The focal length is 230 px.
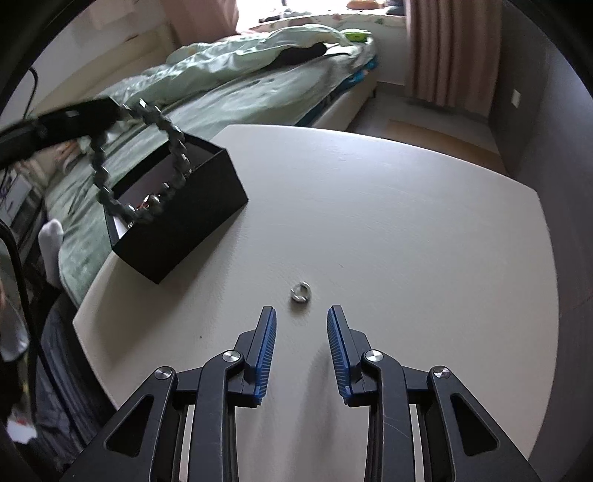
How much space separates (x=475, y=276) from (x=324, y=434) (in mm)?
139

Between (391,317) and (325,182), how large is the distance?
127 millimetres

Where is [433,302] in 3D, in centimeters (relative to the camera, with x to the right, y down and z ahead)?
(8.3, 2.9, 12.3)

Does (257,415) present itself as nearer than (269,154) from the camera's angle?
Yes

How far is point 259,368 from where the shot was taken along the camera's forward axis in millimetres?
70

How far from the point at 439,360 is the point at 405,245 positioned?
0.081 metres

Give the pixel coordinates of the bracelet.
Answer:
(174, 137)

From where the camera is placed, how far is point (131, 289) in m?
0.169

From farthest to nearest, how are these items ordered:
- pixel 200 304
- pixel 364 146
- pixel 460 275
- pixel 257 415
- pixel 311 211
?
pixel 364 146 → pixel 311 211 → pixel 200 304 → pixel 460 275 → pixel 257 415

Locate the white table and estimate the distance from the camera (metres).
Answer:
(408, 222), 0.157 metres

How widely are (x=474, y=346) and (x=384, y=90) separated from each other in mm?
1711

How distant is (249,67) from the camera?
488 millimetres

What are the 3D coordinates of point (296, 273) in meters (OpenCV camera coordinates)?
(-0.002, 0.012, 0.153)

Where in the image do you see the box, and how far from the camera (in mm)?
(185, 230), 165 mm

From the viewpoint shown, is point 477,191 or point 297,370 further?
point 477,191

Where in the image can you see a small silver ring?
(300,291)

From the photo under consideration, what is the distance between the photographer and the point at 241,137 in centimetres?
26.8

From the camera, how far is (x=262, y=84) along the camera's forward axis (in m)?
0.427

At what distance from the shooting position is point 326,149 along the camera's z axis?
220 millimetres

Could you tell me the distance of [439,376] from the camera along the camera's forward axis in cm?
6.1

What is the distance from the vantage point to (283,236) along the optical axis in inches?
6.72
